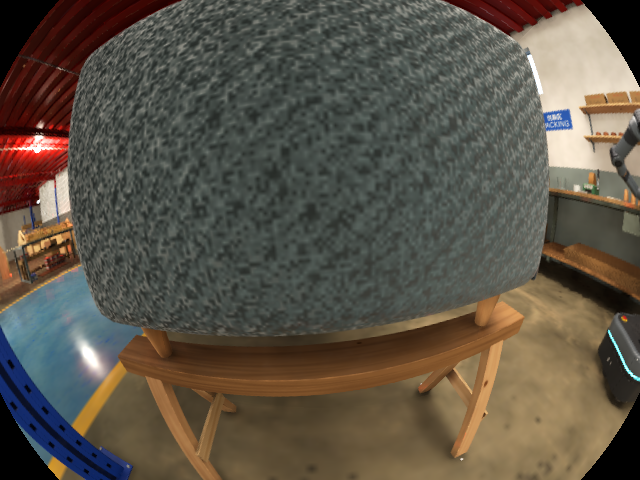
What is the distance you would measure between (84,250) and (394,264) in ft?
1.405

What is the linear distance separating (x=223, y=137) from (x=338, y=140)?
106 mm

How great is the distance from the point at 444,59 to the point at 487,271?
278mm

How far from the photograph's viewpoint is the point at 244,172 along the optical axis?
17.8 cm

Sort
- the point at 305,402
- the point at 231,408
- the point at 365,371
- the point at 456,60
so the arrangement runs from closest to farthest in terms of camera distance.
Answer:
the point at 456,60
the point at 365,371
the point at 231,408
the point at 305,402

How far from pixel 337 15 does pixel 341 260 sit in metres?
0.271

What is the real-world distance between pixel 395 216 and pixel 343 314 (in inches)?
4.62

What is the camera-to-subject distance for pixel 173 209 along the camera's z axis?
180mm

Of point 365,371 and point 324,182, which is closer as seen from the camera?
point 324,182

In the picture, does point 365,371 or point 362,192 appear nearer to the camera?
point 362,192

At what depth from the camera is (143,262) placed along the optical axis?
0.190 m

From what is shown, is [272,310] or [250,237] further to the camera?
[272,310]

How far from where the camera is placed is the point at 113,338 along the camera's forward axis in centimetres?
82.6

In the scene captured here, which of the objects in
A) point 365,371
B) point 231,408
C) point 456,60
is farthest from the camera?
point 231,408

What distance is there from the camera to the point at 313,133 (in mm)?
175

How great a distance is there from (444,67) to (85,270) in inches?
22.33

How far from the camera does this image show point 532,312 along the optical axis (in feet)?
2.789

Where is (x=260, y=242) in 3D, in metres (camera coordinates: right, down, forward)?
(-0.056, 0.002, 0.196)

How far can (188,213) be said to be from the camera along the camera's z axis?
0.599ft

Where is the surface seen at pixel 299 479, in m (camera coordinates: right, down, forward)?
(-0.060, 0.702, 0.336)

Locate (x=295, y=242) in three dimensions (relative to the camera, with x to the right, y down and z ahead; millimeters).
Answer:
(-23, 2, 198)

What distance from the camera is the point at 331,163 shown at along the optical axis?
0.599ft

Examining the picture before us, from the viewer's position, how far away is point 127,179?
165mm
